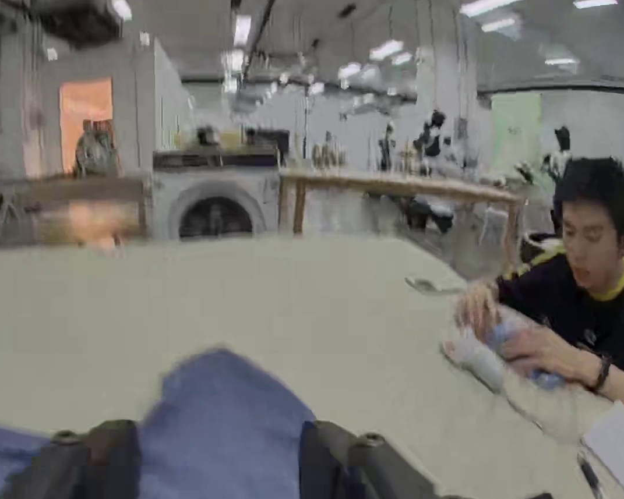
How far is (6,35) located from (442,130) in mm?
7053

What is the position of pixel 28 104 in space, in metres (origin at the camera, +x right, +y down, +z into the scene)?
(-4.758, -2.823, 4.015)

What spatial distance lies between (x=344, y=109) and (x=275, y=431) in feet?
27.409

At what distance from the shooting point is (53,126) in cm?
468.6

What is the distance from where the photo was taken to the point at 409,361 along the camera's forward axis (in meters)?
0.477

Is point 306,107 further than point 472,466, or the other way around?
point 306,107

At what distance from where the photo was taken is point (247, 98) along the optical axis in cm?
737.8

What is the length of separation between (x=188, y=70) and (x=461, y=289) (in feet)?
26.745

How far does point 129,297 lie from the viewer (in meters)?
0.575

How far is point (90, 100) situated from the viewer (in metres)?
4.927

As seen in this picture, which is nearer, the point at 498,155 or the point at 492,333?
the point at 492,333

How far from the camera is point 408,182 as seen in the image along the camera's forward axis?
1.697 m

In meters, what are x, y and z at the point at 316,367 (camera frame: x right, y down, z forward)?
(0.011, 0.162, 0.444)

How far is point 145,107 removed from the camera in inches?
206.95

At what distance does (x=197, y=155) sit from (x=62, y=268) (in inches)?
33.04

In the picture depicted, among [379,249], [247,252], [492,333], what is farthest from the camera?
[379,249]

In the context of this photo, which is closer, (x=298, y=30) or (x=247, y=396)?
(x=247, y=396)

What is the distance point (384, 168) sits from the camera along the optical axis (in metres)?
6.704

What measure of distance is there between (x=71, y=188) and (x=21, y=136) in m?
4.893

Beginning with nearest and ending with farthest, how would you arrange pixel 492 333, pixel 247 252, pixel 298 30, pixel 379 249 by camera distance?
1. pixel 492 333
2. pixel 247 252
3. pixel 379 249
4. pixel 298 30

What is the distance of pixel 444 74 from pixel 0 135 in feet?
27.308

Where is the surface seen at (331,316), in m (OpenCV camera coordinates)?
(0.037, 0.118, 0.591)

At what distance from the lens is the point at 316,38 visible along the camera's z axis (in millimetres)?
7310
